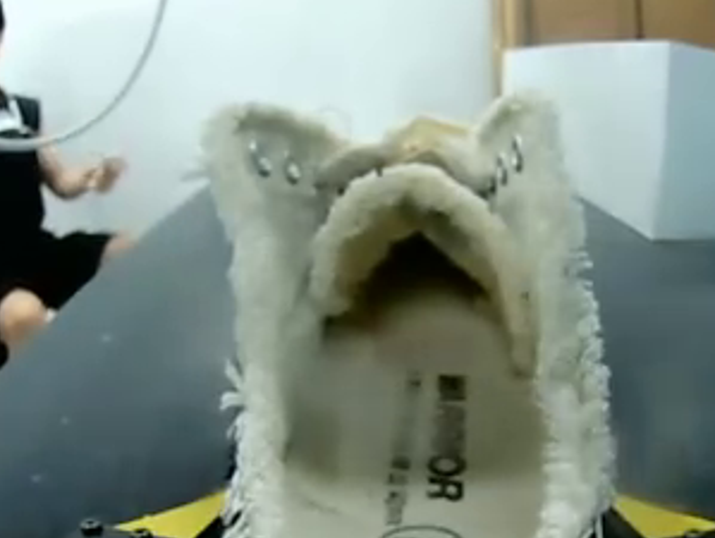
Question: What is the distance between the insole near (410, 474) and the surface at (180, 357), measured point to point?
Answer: 0.141m

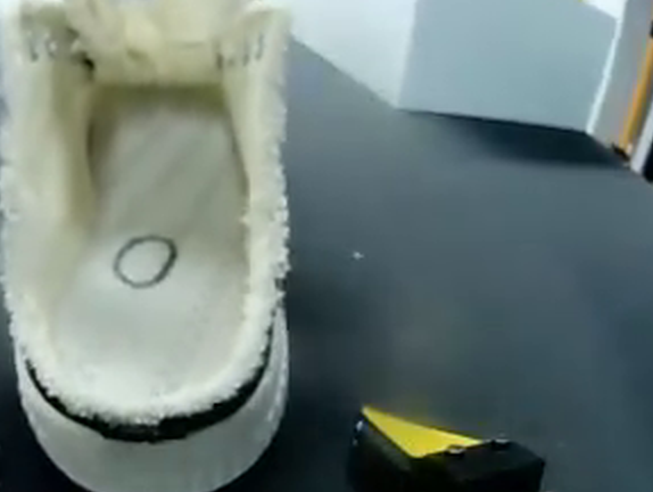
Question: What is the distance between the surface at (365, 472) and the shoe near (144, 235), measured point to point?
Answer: 0.125m

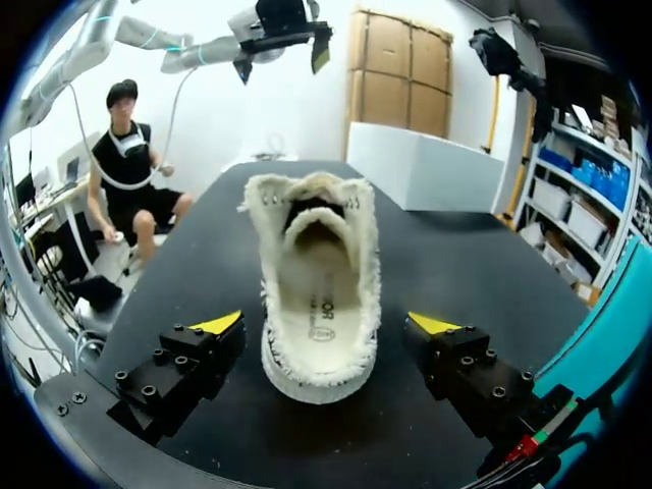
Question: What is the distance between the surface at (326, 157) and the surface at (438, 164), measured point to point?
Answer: 1.218m

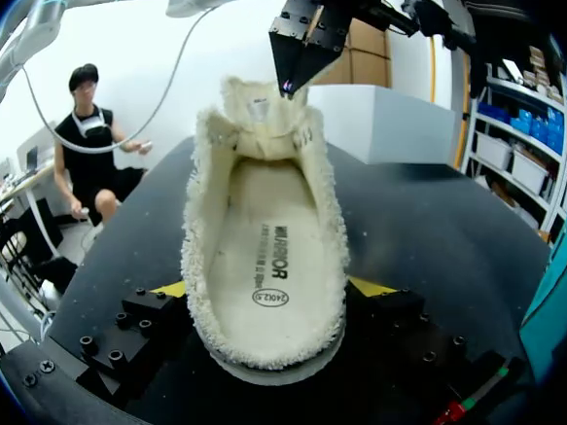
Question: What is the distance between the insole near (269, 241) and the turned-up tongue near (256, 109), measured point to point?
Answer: 0.118m

